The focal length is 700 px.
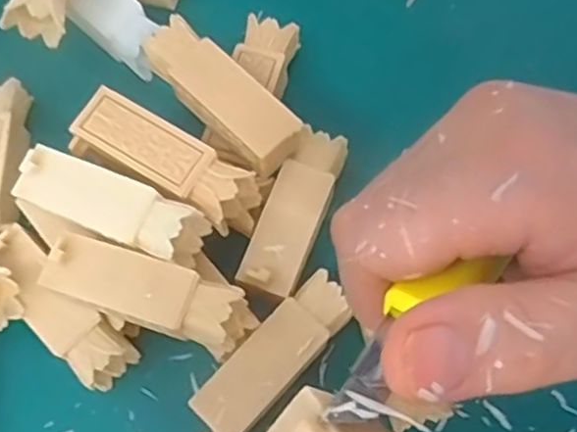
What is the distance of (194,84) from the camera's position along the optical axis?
0.238 m

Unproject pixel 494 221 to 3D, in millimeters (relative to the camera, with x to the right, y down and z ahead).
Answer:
(42, 1, 141)

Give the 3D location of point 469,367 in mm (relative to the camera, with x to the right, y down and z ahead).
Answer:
(34, 28, 130)

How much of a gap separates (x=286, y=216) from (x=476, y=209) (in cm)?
10.8

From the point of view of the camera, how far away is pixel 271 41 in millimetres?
264

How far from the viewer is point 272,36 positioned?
0.264 m

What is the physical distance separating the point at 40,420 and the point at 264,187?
111mm

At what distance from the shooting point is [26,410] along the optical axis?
241mm

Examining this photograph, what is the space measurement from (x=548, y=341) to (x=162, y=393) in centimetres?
14.8

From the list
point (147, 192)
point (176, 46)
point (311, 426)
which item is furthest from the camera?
point (176, 46)

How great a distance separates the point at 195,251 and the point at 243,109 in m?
0.050

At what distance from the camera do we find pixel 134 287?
0.213 meters

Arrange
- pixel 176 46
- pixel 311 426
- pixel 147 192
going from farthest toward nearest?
pixel 176 46
pixel 147 192
pixel 311 426

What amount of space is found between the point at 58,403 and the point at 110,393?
0.71 inches

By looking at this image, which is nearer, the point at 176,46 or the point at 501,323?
the point at 501,323

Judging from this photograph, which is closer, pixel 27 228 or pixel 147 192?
pixel 147 192

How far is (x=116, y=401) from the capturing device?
24.0 centimetres

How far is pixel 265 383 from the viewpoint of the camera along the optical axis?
0.715 ft

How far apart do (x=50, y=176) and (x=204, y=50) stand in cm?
6.7

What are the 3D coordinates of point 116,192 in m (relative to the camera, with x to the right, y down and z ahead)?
(-0.054, -0.007, 0.219)

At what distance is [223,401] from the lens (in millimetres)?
217

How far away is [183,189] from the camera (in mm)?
225

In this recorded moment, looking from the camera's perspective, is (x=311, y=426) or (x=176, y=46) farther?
(x=176, y=46)
